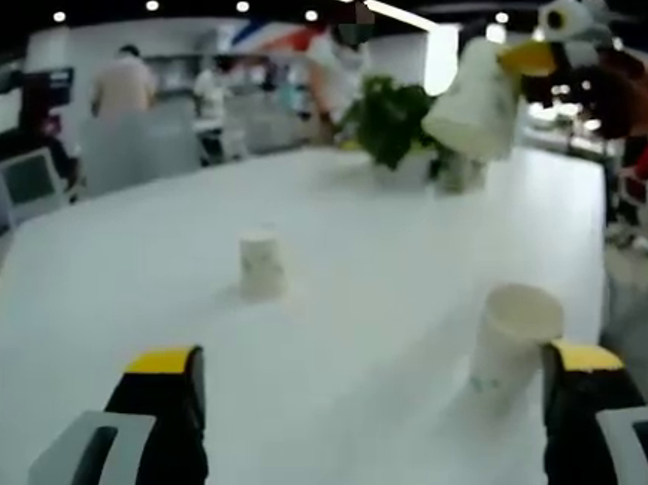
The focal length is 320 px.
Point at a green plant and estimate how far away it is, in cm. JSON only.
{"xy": [387, 115], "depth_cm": 77.0}
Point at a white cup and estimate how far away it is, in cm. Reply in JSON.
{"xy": [520, 323], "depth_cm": 20.3}
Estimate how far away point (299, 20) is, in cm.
509.3
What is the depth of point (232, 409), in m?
0.230
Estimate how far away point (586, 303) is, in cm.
37.5
